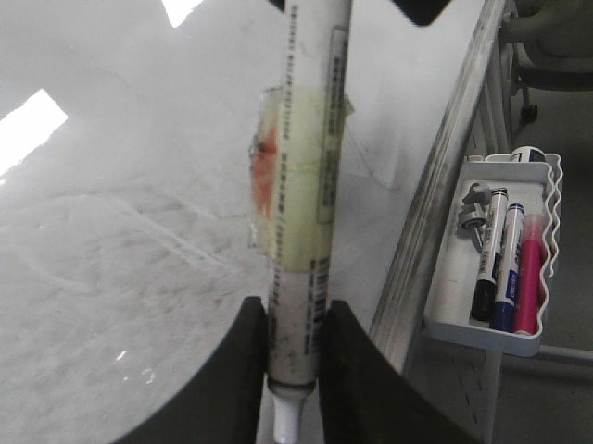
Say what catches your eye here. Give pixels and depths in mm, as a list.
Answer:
- marker [306,139]: 104 mm
- white tray [445,306]: 394 mm

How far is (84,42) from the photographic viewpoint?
217mm

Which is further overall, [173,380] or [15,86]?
[15,86]

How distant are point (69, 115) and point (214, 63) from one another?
0.08 metres

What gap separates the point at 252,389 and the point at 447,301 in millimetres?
352

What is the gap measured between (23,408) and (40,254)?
5.1 centimetres

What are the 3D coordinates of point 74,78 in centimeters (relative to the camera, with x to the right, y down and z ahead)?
(-9.9, -5.6, 20.5)

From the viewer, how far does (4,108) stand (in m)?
0.18

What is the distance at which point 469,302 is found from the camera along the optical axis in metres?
0.39

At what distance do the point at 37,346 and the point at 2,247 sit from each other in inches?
1.47

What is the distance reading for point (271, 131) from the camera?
0.11 meters

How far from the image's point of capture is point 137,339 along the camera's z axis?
0.532 ft

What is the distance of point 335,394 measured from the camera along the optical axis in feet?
0.28

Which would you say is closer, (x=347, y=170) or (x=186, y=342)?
(x=186, y=342)

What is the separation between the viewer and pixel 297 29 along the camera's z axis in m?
0.10

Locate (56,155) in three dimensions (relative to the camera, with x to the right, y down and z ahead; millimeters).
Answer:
(-96, -19, 184)

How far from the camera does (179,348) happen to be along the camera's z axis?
0.545 feet

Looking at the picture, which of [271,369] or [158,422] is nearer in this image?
[158,422]
